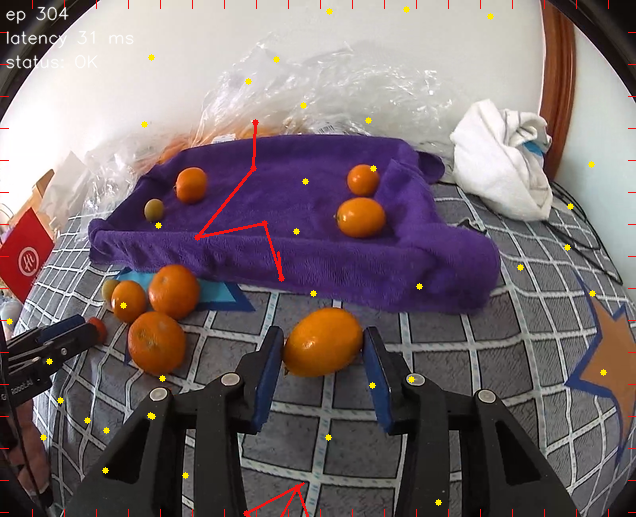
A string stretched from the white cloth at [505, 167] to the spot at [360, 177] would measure 5.9in.
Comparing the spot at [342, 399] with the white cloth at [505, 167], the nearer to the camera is the spot at [342, 399].
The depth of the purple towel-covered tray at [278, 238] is 5.8in.
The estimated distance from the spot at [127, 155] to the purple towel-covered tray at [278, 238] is 15.8in.
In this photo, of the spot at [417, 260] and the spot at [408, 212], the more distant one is the spot at [408, 212].
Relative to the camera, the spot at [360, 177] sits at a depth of 8.4in.
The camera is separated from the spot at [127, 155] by 11.7in.
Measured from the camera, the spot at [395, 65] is 10.0in away.
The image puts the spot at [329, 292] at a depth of 6.1in.
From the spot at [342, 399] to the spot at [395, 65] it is 15.9in.
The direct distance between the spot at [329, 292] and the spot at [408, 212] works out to 3.4in.
